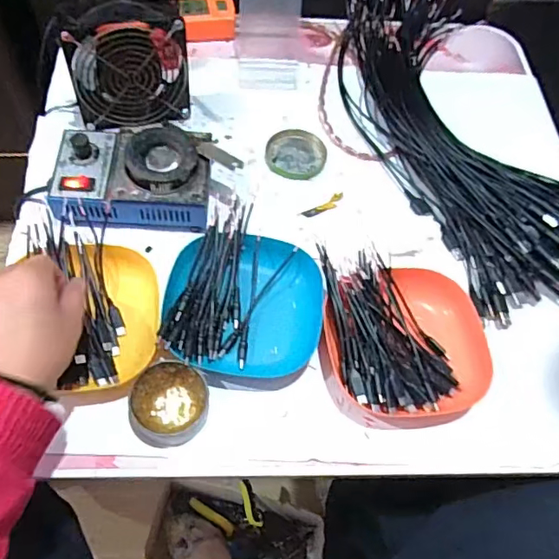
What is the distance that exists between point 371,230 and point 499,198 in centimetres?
13.9

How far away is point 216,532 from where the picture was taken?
0.804 m

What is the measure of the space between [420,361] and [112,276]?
11.37 inches

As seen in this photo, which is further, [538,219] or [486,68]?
[486,68]

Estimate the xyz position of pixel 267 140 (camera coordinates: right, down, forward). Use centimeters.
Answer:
(-1.4, -15.4, 60.0)

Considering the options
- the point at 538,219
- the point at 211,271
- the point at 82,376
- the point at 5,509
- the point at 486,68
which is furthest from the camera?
the point at 486,68

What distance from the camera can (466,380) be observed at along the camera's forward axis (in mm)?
454

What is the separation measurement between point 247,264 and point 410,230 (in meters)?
0.180

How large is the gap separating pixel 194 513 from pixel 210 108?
61.5 cm

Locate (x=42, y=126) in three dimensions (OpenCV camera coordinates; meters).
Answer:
(-0.262, -0.168, 0.579)

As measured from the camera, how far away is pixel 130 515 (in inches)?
33.06

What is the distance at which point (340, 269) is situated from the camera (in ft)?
1.554

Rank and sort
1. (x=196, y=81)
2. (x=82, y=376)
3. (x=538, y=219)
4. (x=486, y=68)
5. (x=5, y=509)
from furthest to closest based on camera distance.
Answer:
(x=486, y=68)
(x=196, y=81)
(x=538, y=219)
(x=82, y=376)
(x=5, y=509)

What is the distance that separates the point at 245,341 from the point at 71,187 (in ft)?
0.725

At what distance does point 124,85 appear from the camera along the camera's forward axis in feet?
1.817

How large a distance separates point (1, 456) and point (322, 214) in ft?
1.229

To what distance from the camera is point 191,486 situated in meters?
0.848

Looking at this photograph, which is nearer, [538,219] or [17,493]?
[17,493]

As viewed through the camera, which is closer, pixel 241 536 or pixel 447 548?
pixel 447 548

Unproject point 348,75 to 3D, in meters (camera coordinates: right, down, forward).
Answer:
(0.085, -0.251, 0.675)

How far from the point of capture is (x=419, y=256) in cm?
53.8

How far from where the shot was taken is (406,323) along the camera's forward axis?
478 mm

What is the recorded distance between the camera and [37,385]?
0.338m
